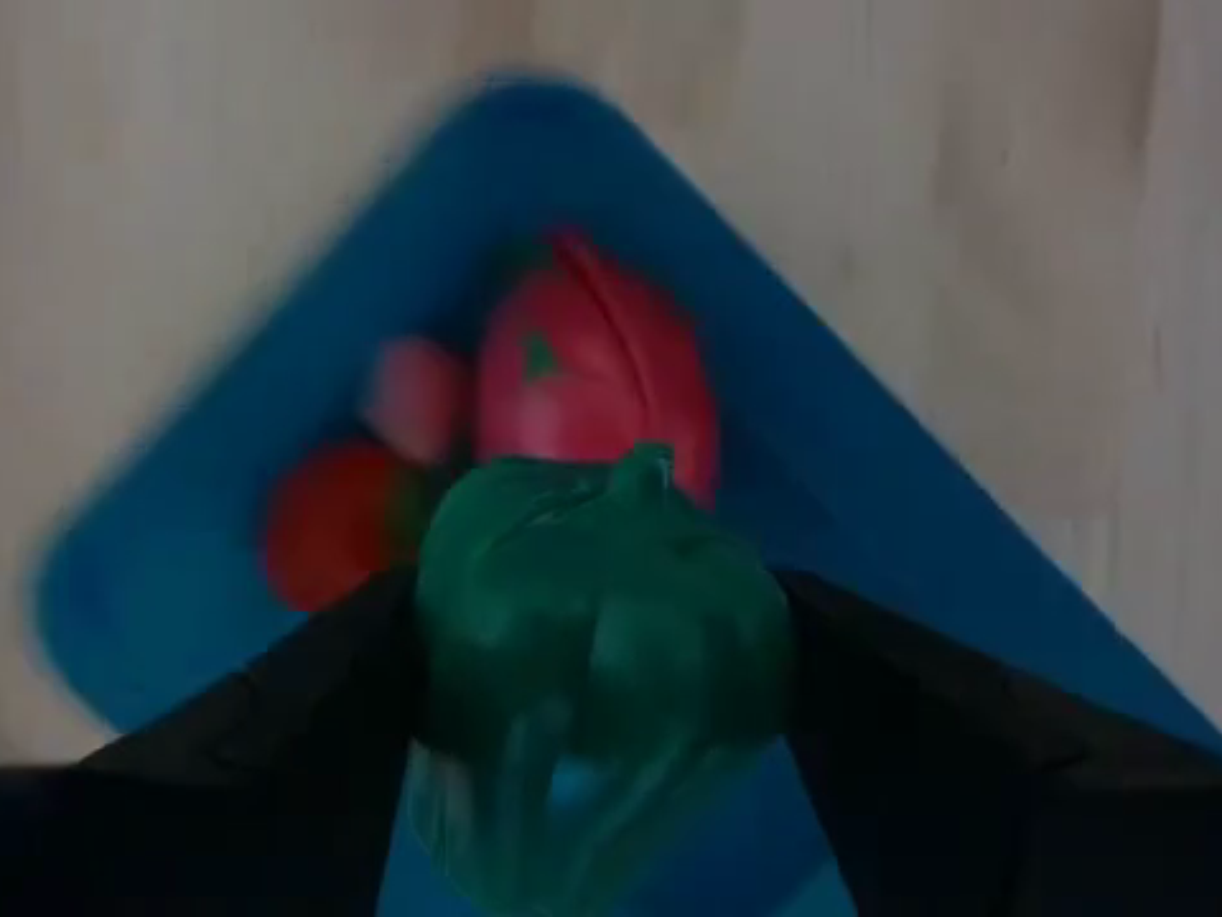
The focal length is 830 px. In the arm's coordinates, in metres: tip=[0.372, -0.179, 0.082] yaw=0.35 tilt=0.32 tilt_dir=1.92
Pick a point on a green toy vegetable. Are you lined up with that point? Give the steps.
Green toy vegetable: pixel (594, 625)
Spot straight below the gripper: (593, 609)
Error right in the picture ≈ -0.002 m
Error up in the picture ≈ 0.003 m
Picture right, in the arm's axes = (cos(yaw), sin(yaw)) = (cos(0.35), sin(0.35)) = (0.939, 0.343)
Picture up, in the arm's axes = (-sin(yaw), cos(yaw)) = (-0.343, 0.939)
Move = error right × picture right + error up × picture up = -0.002 × (0.939, 0.343) + 0.003 × (-0.343, 0.939) = (-0.003, 0.002) m
Target = tip + move = (0.372, -0.179) + (-0.003, 0.002) = (0.369, -0.177) m
Distance to move = √((-0.003)² + 0.002²) = 0.004 m
Lined up (within 0.02 m)? 0.004 < 0.02, so yes
